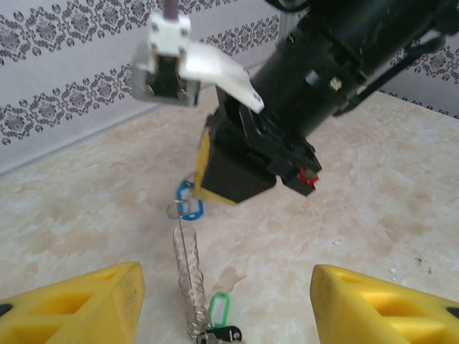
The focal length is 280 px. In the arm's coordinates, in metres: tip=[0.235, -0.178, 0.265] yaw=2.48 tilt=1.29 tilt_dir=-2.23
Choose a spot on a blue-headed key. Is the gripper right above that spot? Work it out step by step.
Blue-headed key: pixel (189, 209)
Going straight down, the gripper lands: below the image
Offset right in the image ≈ -0.036 m
Offset up in the image ≈ 0.121 m
Image right, in the arm's axes = (cos(yaw), sin(yaw)) = (cos(2.48), sin(2.48)) = (-0.789, 0.614)
Image up, in the arm's axes = (-sin(yaw), cos(yaw)) = (-0.614, -0.789)
Move = offset right × image right + offset up × image up = -0.036 × (-0.789, 0.614) + 0.121 × (-0.614, -0.789) = (-0.046, -0.118) m
Target = tip + move = (0.235, -0.178) + (-0.046, -0.118) = (0.189, -0.296) m
Distance to move = √((-0.046)² + (-0.118)²) = 0.127 m
Lined up (within 0.02 m)? 0.127 ≥ 0.02, so no
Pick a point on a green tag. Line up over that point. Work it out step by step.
Green tag: pixel (219, 309)
Going straight down, the gripper lands: below the image
Offset right in the image ≈ -0.015 m
Offset up in the image ≈ 0.094 m
Image right, in the arm's axes = (cos(yaw), sin(yaw)) = (cos(2.48), sin(2.48)) = (-0.789, 0.614)
Image up, in the arm's axes = (-sin(yaw), cos(yaw)) = (-0.614, -0.789)
Move = offset right × image right + offset up × image up = -0.015 × (-0.789, 0.614) + 0.094 × (-0.614, -0.789) = (-0.046, -0.083) m
Target = tip + move = (0.235, -0.178) + (-0.046, -0.083) = (0.189, -0.261) m
Distance to move = √((-0.046)² + (-0.083)²) = 0.095 m
Lined up before the move (within 0.02 m)? 0.095 ≥ 0.02, so no
